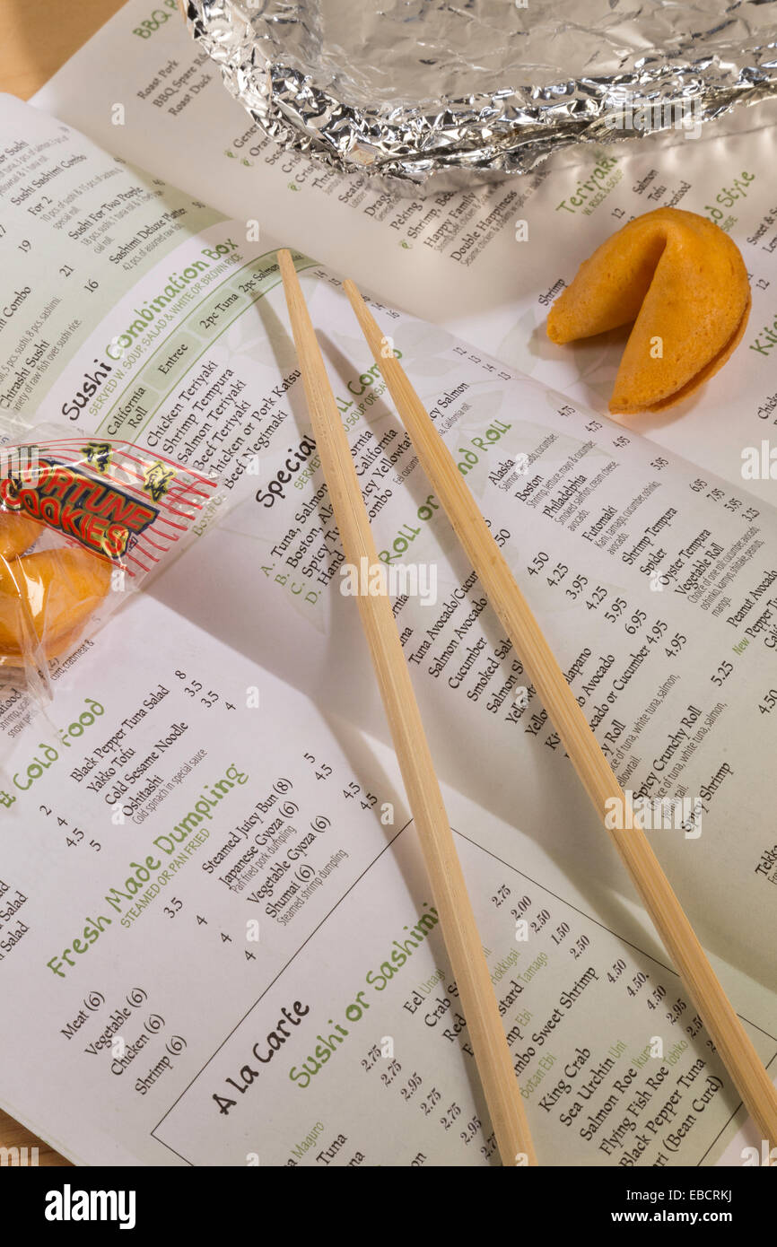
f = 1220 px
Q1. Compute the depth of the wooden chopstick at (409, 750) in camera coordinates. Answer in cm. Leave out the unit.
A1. 26.6

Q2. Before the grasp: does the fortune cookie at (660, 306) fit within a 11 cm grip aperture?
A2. yes

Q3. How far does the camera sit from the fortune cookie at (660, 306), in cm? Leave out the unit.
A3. 29.5

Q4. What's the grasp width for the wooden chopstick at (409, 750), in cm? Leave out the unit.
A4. 0.7

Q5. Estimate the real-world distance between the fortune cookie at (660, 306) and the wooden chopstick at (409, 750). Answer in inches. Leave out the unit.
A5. 4.9

